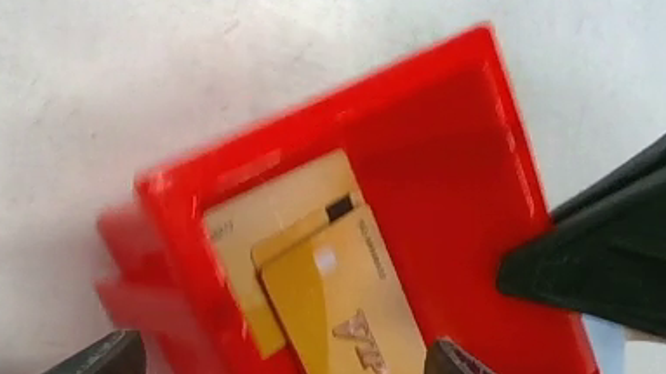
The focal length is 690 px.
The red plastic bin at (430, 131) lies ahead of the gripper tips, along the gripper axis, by 9.4 centimetres.
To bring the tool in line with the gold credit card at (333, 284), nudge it right.
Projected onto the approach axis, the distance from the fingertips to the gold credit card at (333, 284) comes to 7.4 centimetres.
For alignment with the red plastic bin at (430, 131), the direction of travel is right.
